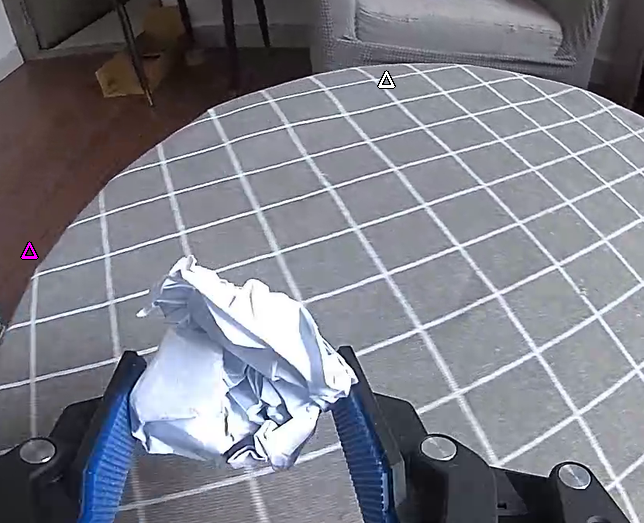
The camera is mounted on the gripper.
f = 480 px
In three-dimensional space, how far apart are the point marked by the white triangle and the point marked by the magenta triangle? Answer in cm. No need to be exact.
96 cm

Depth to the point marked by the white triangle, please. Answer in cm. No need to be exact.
33 cm

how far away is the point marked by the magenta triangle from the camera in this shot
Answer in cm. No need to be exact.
95 cm

